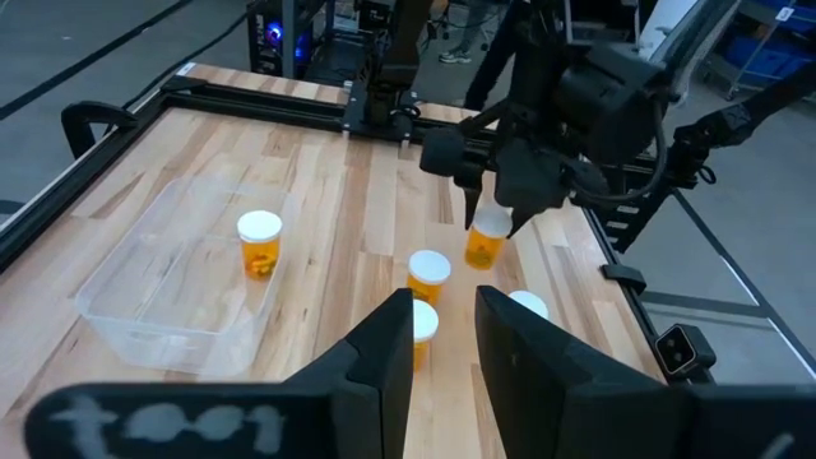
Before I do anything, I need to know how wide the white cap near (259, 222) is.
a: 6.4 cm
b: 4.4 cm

b

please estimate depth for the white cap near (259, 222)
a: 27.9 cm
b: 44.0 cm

b

